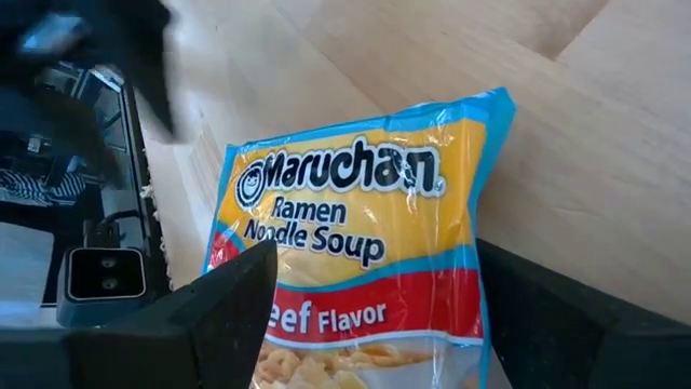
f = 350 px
- Depth estimate for the point at (45, 24), please. Round it. Answer in a sentence.
- The estimated depth of the point at (45, 24) from the camera is 17 centimeters.
- how far away is the point at (438, 228) from the point at (415, 299)
Round it. Answer in a sentence.
- The point at (438, 228) lies at a distance from the point at (415, 299) of about 2 centimeters.
- Tell me if the point at (573, 218) is nearer to the camera than 6 centimeters. Yes or no?
- No
- Depth to the point at (438, 228), please. Round it. Answer in a sentence.
- From the viewpoint of this photo, the point at (438, 228) is 9 centimeters away.
- Tell me the distance between the camera and the point at (353, 335). Round it. Answer in a sentence.
- Seen from the camera, the point at (353, 335) lies at a depth of 9 centimeters.
- How far away from the viewer does the point at (415, 299) sit? Round it. Answer in a sentence.
- Along the camera's viewing axis, the point at (415, 299) is 9 centimeters out.
- At what distance from the camera does the point at (668, 32) appear? Round it. Answer in a sentence.
- From the viewpoint of this photo, the point at (668, 32) is 9 centimeters away.
